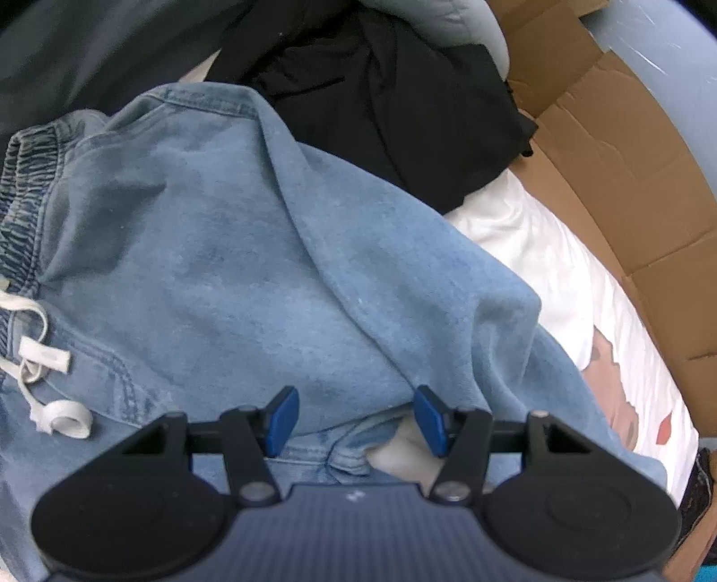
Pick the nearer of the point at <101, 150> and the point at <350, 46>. The point at <101, 150>.
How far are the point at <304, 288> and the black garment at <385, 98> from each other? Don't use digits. One hundred forty-seven millimetres.
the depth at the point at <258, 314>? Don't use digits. One hundred eighty-nine millimetres.
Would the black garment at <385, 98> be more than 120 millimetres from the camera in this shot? Yes.
